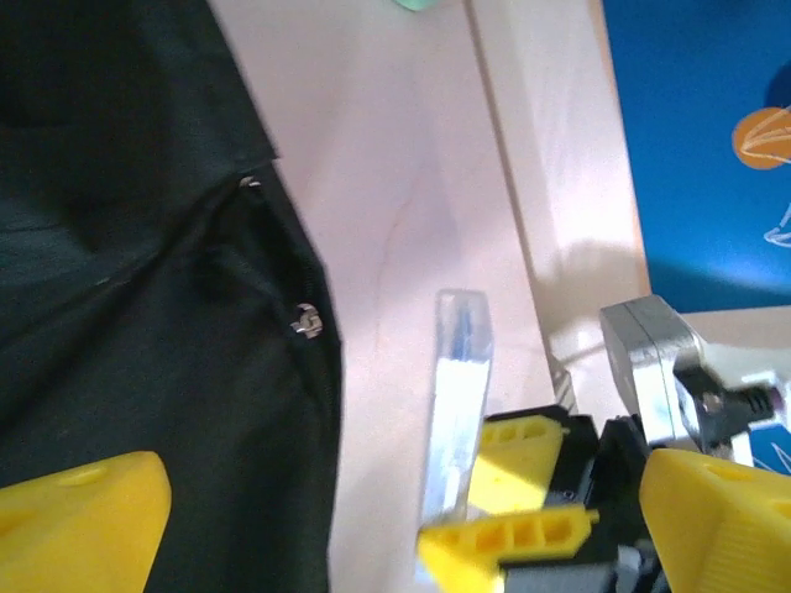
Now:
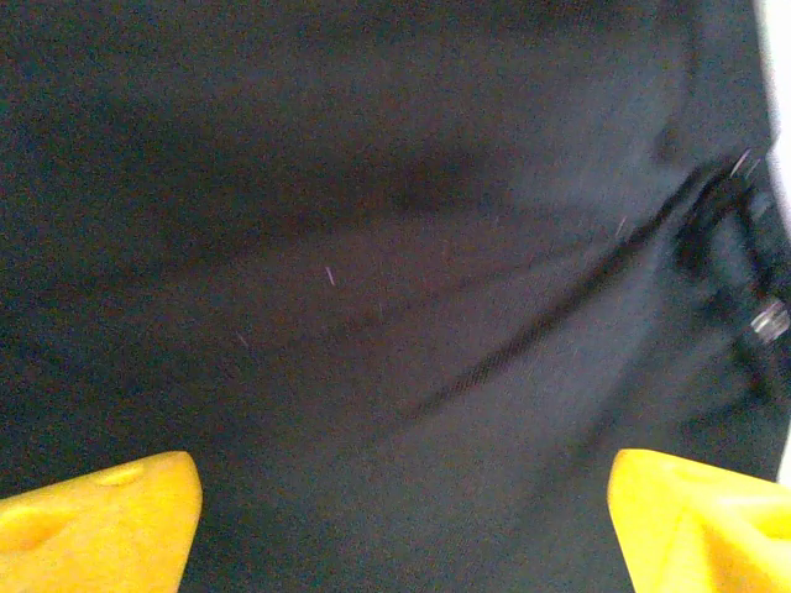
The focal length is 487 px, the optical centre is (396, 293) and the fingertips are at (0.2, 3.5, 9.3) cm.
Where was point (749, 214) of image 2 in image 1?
[267, 231]
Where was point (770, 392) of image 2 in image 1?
[319, 382]
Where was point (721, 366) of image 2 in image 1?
[276, 371]
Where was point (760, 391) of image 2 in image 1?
[312, 384]
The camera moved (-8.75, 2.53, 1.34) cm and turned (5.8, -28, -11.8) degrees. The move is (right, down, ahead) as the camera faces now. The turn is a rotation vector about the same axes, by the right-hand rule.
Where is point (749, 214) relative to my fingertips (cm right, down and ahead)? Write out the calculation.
Match in image 1: (267, 231)
Lens distortion: small
With the camera's turn undone = (267, 231) rotated by (-5.8, 28, 11.8) degrees = (519, 281)
Shift in x = 519 − 749 = -230 px
Pixels from centre = 519 − 396 = 123 px
Depth = (focal length × move right − pixels from centre × move ahead) / shift = (487 × (-8.75) − 123 × 1.34) / (-230) = (-4261.25 − 164.82) / (-230) = -4426.07 / (-230) = 19.2 cm
Right of the camera ≈ 14.1 cm
Down from the camera ≈ -3.2 cm
Offset = (right, down, depth) − fingertips = (14.1, -3.2, 19.2) − (0.2, 3.5, 9.3) = (13.9, -6.7, 9.9) cm
Between the fingers? no
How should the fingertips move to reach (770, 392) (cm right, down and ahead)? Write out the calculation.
Match in image 1: (319, 382)
Lens distortion: small
With the camera's turn undone = (319, 382) rotated by (-5.8, 28, 11.8) degrees = (540, 446)
Shift in x = 540 − 770 = -230 px
Pixels from centre = 540 − 396 = 144 px
Depth = (focal length × move right − pixels from centre × move ahead) / shift = (487 × (-8.75) − 144 × 1.34) / (-230) = (-4261.25 − 192.96) / (-230) = -4454.21 / (-230) = 19.4 cm
Right of the camera ≈ 15.1 cm
Down from the camera ≈ 4.0 cm
Offset = (right, down, depth) − fingertips = (15.1, 4.0, 19.4) − (0.2, 3.5, 9.3) = (14.9, 0.5, 10.1) cm
Between the fingers? no
